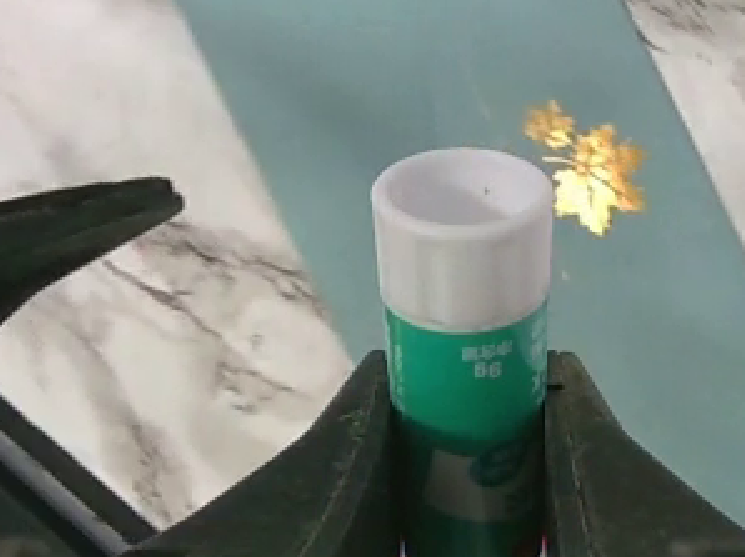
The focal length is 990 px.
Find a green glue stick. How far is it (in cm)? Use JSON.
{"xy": [458, 213], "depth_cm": 10.3}
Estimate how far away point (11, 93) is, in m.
0.301
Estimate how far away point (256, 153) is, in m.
0.264
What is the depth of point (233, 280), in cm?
27.8
